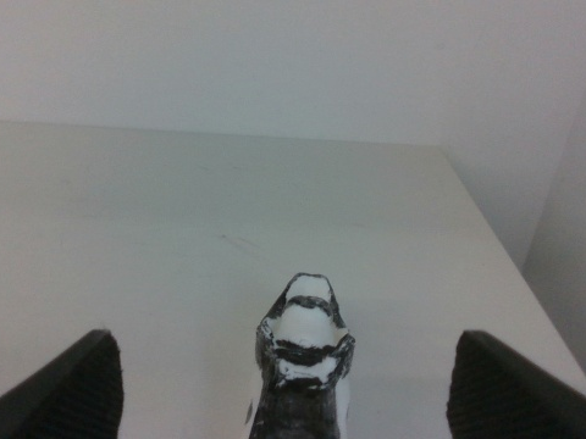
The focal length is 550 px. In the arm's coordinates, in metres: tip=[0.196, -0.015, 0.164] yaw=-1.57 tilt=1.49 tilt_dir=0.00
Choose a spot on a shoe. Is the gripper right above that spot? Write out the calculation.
Shoe: pixel (305, 351)
Spot straight below the gripper: below the image
Gap right in the image: about 0.014 m
Gap up in the image: about 0.103 m
Image right, in the arm's axes = (cos(yaw), sin(yaw)) = (cos(-1.57), sin(-1.57)) = (0.001, -1.000)
Image up, in the arm's axes = (-sin(yaw), cos(yaw)) = (1.000, 0.001)
Move = gap right * image right + gap up * image up = 0.014 * (0.001, -1.000) + 0.103 * (1.000, 0.001) = (0.103, -0.014) m
Target = tip + move = (0.196, -0.015) + (0.103, -0.014) = (0.299, -0.029) m
Distance to move = sqrt(0.103^2 + (-0.014)^2) = 0.104 m
Lined up (within 0.02 m)? 0.104 >= 0.02, so no
